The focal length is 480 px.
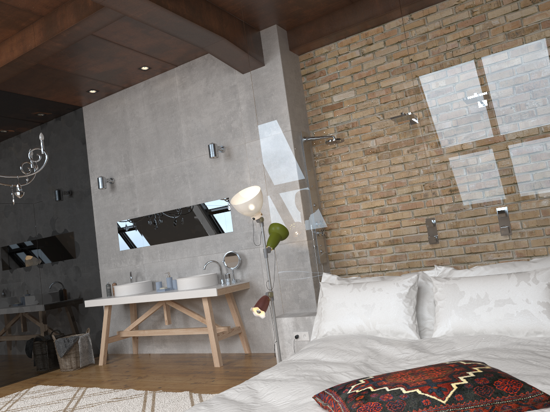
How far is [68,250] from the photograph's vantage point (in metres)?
6.03

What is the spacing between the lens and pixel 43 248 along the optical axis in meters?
5.76

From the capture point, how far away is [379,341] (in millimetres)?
2847

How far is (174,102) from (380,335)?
384 centimetres

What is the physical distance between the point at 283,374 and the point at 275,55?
9.15ft

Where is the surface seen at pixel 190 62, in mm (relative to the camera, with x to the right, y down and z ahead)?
(-979, -1674, 5550)

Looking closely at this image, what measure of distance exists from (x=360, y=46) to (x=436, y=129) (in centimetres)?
92

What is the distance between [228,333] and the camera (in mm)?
4902

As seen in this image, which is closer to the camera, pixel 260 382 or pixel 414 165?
pixel 260 382

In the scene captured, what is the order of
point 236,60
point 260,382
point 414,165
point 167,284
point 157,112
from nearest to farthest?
point 260,382 < point 414,165 < point 236,60 < point 167,284 < point 157,112

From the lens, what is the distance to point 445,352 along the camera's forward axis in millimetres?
2582

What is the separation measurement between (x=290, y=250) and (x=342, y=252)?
0.49m

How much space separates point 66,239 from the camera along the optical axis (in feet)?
19.8

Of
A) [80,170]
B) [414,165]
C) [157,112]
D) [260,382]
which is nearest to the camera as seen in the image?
[260,382]

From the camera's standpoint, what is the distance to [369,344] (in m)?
2.83

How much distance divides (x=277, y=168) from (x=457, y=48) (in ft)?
5.57

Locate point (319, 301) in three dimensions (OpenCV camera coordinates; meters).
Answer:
(0.34, 0.72, 3.59)

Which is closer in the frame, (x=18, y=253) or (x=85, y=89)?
(x=18, y=253)

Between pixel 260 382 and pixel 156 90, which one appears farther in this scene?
pixel 156 90

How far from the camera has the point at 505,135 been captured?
324cm

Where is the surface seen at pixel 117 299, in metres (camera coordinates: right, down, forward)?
(-1.76, 1.05, 5.35)

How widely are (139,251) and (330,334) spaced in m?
3.46

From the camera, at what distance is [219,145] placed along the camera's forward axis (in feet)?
17.5
